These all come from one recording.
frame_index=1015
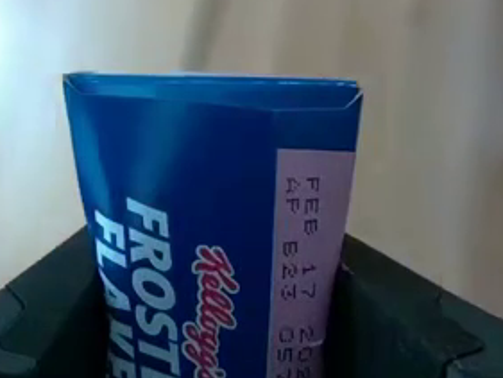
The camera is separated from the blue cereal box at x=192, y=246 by 7.5 cm.
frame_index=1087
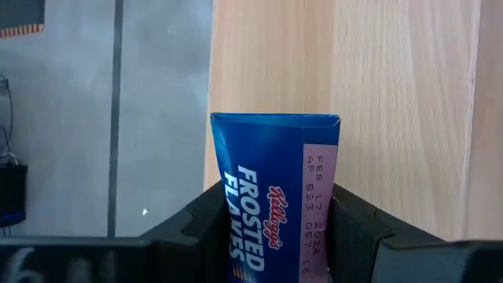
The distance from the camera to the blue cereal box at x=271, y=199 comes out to 7.4 cm.
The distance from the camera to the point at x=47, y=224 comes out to 193.2 cm.
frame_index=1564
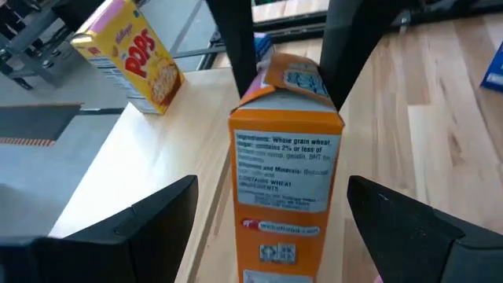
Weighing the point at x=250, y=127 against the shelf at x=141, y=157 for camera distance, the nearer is the point at x=250, y=127.
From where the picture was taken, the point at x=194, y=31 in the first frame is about 43.6 cm away.
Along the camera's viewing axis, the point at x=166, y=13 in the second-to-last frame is 149.5 cm out.
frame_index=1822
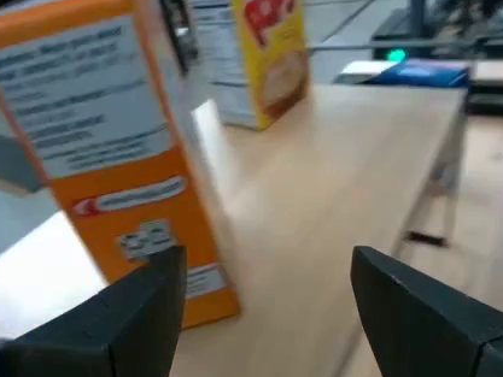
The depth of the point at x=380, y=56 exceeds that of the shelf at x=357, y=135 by 168.2 cm.
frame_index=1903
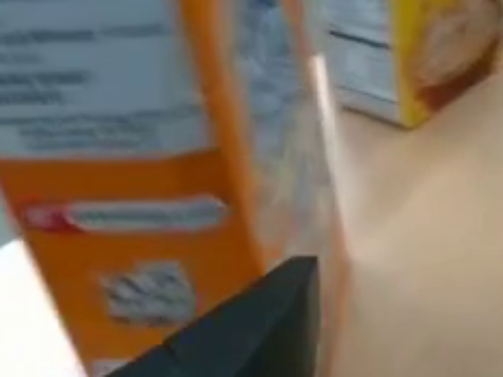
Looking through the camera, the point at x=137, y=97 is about 11.4 cm away.
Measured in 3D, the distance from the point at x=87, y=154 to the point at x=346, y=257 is 9.8 cm.
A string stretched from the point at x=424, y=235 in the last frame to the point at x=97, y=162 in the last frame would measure 11.5 cm.
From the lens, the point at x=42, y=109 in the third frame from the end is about 266.5 cm away.
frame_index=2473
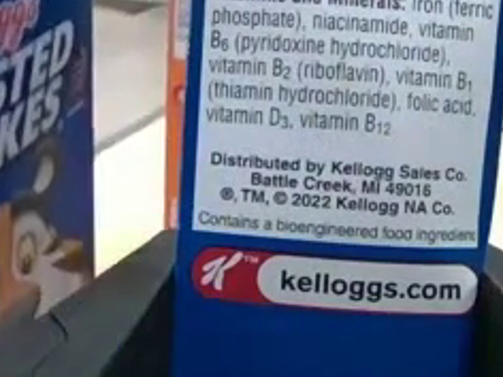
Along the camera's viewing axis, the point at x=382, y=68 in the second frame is 17.4 cm out.
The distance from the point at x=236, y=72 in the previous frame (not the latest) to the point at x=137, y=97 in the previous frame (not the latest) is 1.7 cm.
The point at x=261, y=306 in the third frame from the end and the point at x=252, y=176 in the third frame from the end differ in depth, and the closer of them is the point at x=261, y=306 in the third frame from the end.
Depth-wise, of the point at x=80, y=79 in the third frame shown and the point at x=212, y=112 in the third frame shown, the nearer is the point at x=212, y=112 in the third frame shown.
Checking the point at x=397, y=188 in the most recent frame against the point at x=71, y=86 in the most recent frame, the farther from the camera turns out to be the point at x=71, y=86 in the most recent frame.
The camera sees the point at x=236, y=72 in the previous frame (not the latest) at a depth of 12.0 cm.
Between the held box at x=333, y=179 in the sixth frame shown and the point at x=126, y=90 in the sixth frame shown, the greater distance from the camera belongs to the point at x=126, y=90 in the sixth frame shown.
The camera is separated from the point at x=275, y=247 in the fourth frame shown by 18.2 cm.
